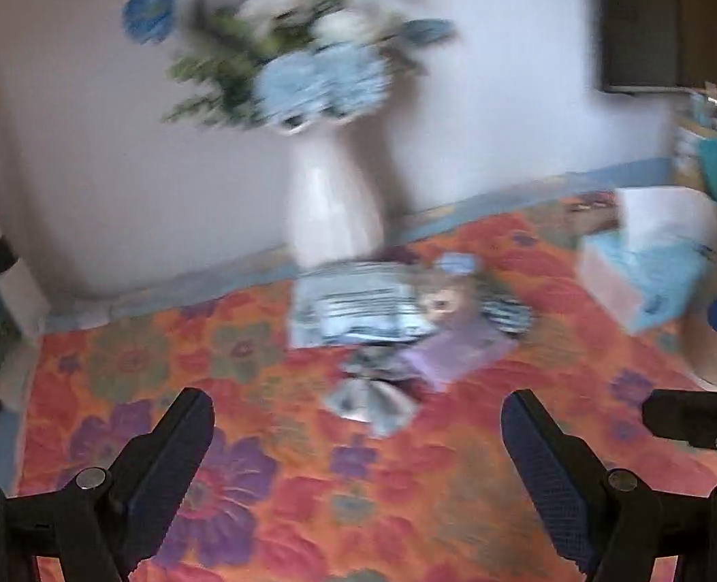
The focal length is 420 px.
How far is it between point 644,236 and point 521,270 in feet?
0.445

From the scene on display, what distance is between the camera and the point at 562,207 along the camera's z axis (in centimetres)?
48.0

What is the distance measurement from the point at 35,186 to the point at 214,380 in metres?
0.312

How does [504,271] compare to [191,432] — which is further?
[504,271]

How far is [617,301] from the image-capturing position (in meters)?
0.312

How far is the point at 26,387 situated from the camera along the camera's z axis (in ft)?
1.013

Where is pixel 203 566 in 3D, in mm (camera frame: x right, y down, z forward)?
(-95, 171, 206)

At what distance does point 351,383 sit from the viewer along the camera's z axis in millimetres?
300

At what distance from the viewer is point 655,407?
117 mm

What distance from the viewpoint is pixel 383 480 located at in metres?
0.249

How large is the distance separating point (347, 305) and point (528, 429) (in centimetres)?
23.6

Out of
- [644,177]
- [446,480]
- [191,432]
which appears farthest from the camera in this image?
[644,177]

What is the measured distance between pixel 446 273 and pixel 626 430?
7.14 inches

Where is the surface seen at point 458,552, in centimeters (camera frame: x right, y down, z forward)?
(5.8, 15.0, 20.2)

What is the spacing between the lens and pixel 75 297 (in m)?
0.440

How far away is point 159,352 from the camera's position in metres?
0.365

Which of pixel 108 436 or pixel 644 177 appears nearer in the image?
pixel 108 436

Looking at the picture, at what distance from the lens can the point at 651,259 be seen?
0.932 feet

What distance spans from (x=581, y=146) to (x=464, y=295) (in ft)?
1.400

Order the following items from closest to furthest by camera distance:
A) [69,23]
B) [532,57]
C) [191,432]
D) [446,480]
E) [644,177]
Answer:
1. [191,432]
2. [446,480]
3. [69,23]
4. [532,57]
5. [644,177]

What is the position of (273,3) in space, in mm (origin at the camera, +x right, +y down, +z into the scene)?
(-66, -224, 266)

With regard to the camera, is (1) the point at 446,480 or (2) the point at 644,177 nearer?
(1) the point at 446,480

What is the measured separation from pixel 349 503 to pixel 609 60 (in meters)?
0.523
